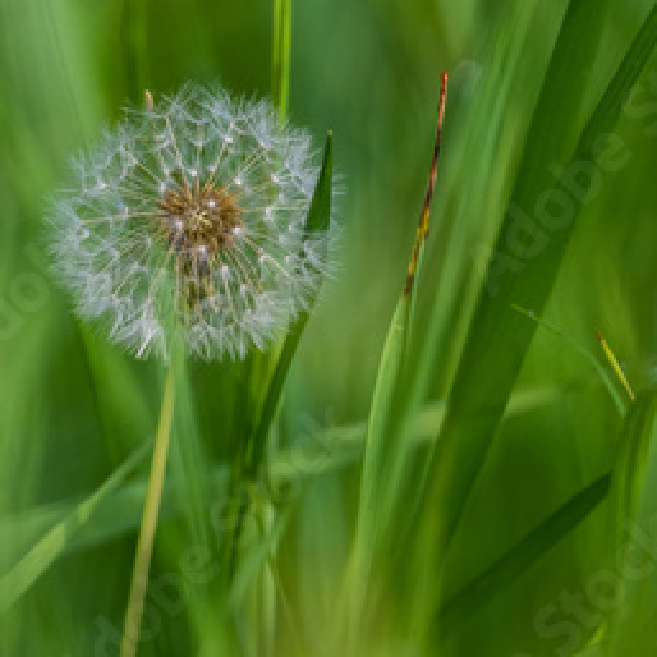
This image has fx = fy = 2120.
The direct distance between the white dandelion pachute seed @ (193, 228) and the thin green stalk @ (272, 387) works out to 3.3 cm.
The green grass blade @ (394, 407) and the spot at (103, 351) are 4.8 cm apart.
The z-distance from the camera to the spot at (103, 351) is 32.5 cm.
The range from the camera to the green grass blade @ (394, 407) is 30.4 cm.
The actual distance between the spot at (203, 282) and the spot at (228, 226) is close to 1.1 cm.
